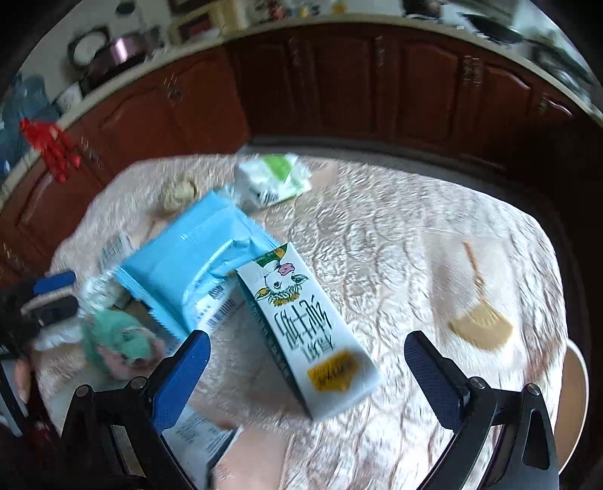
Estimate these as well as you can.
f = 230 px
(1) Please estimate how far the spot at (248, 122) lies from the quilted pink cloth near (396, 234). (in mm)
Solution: My estimate is 1398 millimeters.
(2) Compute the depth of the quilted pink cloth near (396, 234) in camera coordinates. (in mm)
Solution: I'd say 207 millimeters.
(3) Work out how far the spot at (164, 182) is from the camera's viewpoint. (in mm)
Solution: I'd say 328 millimeters.
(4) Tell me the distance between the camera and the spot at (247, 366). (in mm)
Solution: Roughly 165 millimeters from the viewpoint.
